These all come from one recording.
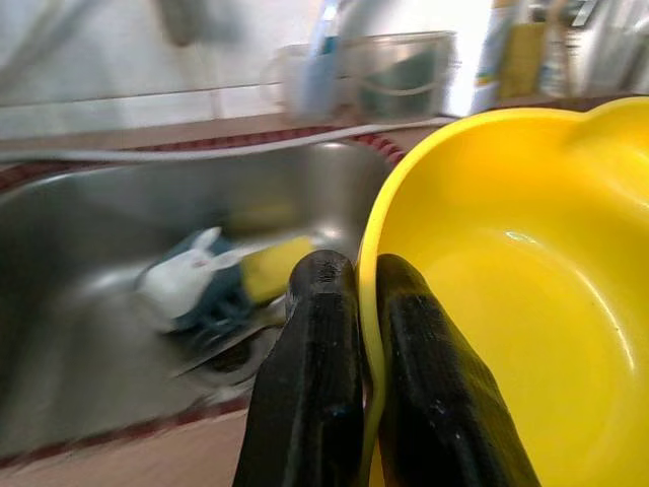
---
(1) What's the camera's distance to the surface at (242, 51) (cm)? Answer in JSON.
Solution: {"estimate_cm": 48.1}
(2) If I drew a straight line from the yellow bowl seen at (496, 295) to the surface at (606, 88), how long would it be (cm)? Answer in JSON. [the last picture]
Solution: {"estimate_cm": 62.9}
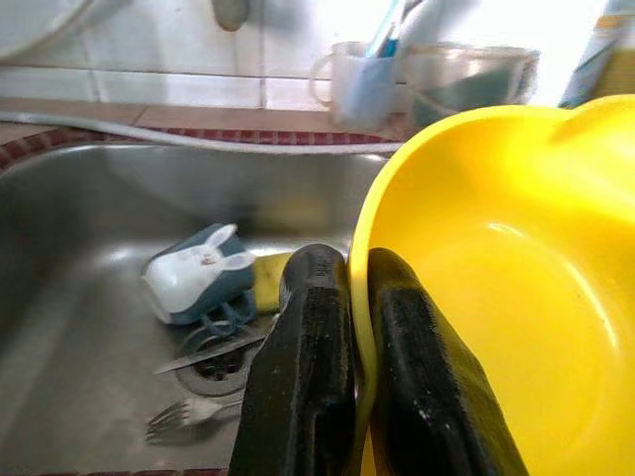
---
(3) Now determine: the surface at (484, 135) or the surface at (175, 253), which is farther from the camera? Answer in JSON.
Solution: {"estimate": "surface at (175, 253)"}
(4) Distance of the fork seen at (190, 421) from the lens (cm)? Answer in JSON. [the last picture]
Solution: {"estimate_cm": 34.4}
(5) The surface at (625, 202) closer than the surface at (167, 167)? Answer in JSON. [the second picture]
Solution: {"estimate": true}
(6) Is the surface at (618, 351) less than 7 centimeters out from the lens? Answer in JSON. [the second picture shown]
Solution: {"estimate": false}
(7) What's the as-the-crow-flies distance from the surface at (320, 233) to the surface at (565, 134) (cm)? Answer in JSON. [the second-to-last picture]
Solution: {"estimate_cm": 42.8}
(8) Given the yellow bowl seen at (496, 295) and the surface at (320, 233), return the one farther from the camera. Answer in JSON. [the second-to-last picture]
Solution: {"estimate": "surface at (320, 233)"}
